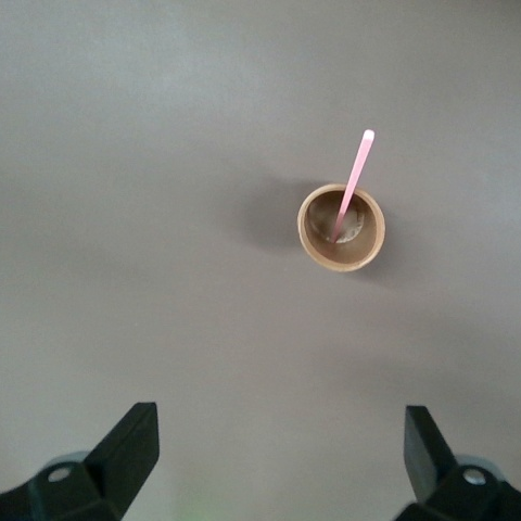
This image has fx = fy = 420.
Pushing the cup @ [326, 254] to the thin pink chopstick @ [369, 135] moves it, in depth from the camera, closer
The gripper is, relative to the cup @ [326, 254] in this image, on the left.
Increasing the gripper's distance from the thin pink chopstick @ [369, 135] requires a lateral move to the left.
